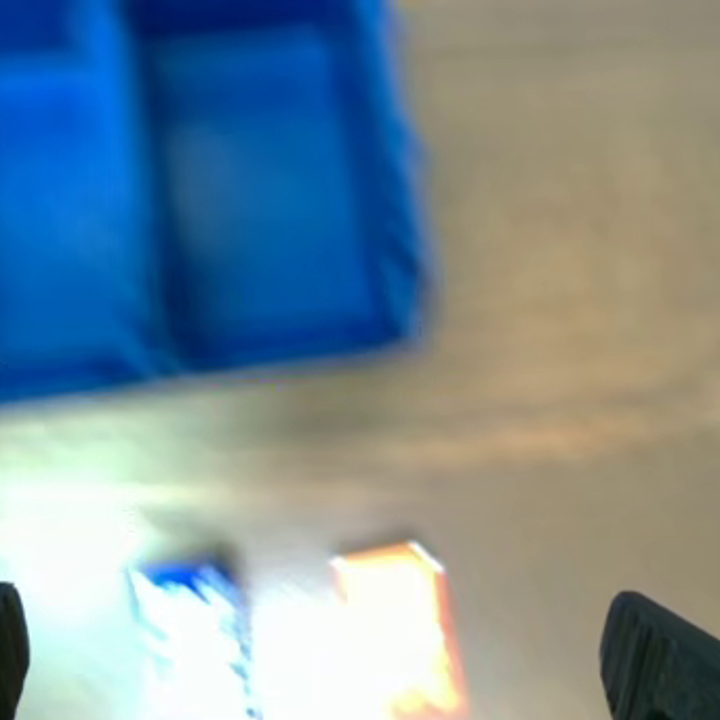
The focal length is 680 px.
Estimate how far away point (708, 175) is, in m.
0.334
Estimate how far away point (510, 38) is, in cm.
33.4
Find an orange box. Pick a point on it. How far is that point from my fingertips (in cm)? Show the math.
Where the fingertips would meet: pixel (300, 633), depth ~ 9.6 cm
Orange box: pixel (401, 620), depth ~ 29.1 cm
Forward = object depth - fingertip depth = 29.1 - 9.6 = 19.5 cm
Right of the fingertips ~ 4.3 cm
Down from the fingertips ~ 6.6 cm
Straight-line distance = sqrt(forward**2 + right**2 + down**2) = sqrt(19.5**2 + 4.3**2 + 6.6**2) = 21.0 cm
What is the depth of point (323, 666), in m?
0.287
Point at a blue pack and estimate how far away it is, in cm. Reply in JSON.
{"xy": [201, 645], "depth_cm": 26.6}
